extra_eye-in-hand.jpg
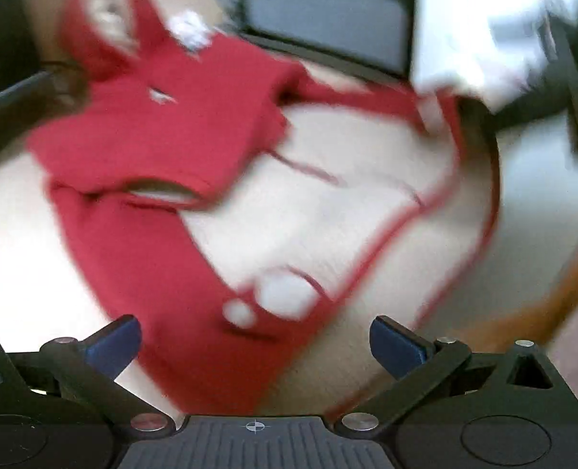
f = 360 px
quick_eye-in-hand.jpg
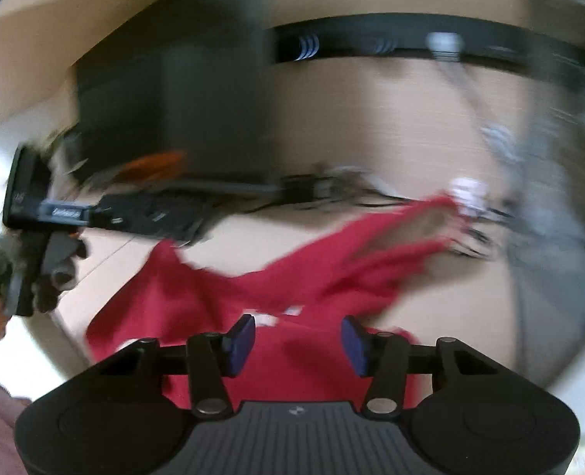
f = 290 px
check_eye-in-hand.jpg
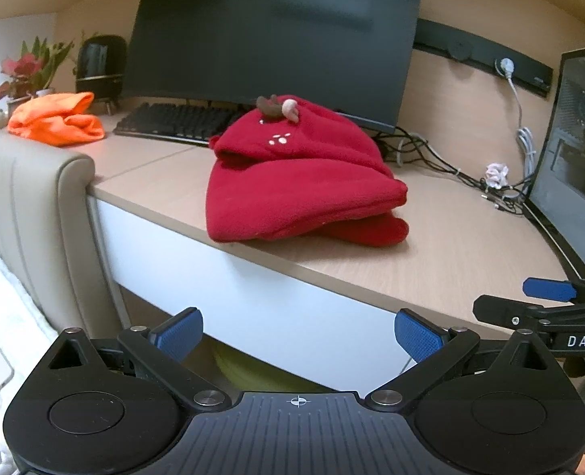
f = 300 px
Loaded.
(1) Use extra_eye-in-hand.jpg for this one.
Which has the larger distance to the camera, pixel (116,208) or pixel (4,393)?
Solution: pixel (116,208)
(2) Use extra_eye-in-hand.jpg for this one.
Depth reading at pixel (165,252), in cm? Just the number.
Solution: 24.9
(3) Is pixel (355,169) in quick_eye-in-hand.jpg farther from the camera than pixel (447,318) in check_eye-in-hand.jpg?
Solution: yes
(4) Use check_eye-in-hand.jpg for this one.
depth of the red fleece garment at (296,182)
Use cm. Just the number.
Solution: 29.6
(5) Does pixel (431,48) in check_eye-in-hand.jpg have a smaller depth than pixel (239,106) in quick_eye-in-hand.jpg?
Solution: no
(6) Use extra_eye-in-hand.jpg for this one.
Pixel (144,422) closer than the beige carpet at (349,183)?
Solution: yes
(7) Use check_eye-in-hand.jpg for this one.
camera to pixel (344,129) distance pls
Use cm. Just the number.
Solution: 39.6
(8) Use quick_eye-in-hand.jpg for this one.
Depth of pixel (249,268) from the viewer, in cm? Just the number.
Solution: 44.2
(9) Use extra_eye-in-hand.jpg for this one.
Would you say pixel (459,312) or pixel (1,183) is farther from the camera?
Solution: pixel (1,183)
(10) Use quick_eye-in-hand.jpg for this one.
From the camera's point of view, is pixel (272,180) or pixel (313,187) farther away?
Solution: pixel (313,187)
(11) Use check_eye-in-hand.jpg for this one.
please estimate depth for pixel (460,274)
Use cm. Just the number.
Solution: 30.5
